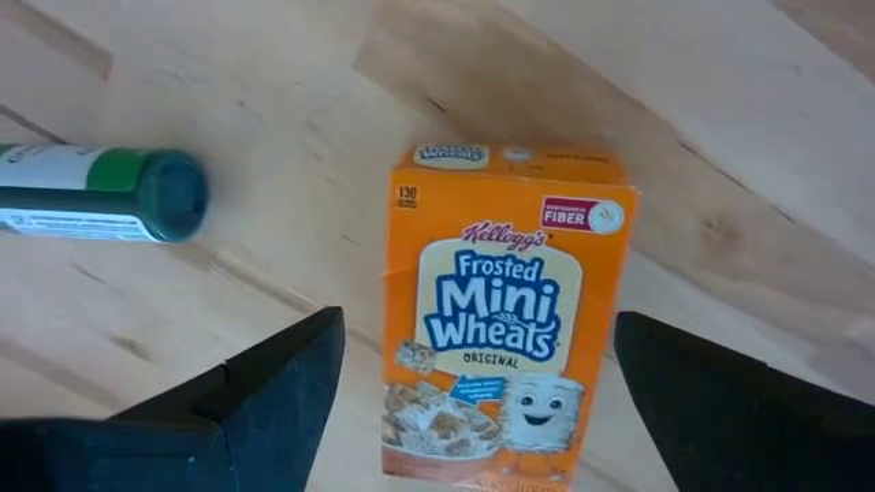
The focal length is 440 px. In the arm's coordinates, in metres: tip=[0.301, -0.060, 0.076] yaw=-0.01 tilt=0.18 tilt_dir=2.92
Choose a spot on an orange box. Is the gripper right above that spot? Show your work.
Orange box: at (512, 216)
Going straight down, the gripper lands at: (491, 284)
Gap right in the picture ≈ 0.006 m
Gap up in the picture ≈ 0.022 m
Picture right, in the arm's axes = (cos(yaw), sin(yaw)) = (cos(-0.01), sin(-0.01)) = (1.000, -0.010)
Picture up, in the arm's axes = (-sin(yaw), cos(yaw)) = (0.010, 1.000)
Move = gap right * picture right + gap up * picture up = 0.006 * (1.000, -0.010) + 0.022 * (0.010, 1.000) = (0.006, 0.022) m
Target = tip + move = (0.301, -0.060) + (0.006, 0.022) = (0.307, -0.038) m
Distance to move = sqrt(0.006^2 + 0.022^2) = 0.023 m
Lined up (within 0.02 m)? 0.023 >= 0.02, so no
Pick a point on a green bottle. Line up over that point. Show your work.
Green bottle: at (79, 192)
Going straight down, the gripper lands at: (491, 284)
Gap right in the picture ≈ -0.139 m
Gap up in the picture ≈ 0.026 m
Picture right, in the arm's axes = (cos(yaw), sin(yaw)) = (cos(-0.01), sin(-0.01)) = (1.000, -0.010)
Picture up, in the arm's axes = (-sin(yaw), cos(yaw)) = (0.010, 1.000)
Move = gap right * picture right + gap up * picture up = -0.139 * (1.000, -0.010) + 0.026 * (0.010, 1.000) = (-0.139, 0.027) m
Target = tip + move = (0.301, -0.060) + (-0.139, 0.027) = (0.162, -0.033) m
Distance to move = sqrt((-0.139)^2 + 0.027^2) = 0.142 m
Lined up before moving (within 0.02 m)? 0.142 >= 0.02, so no
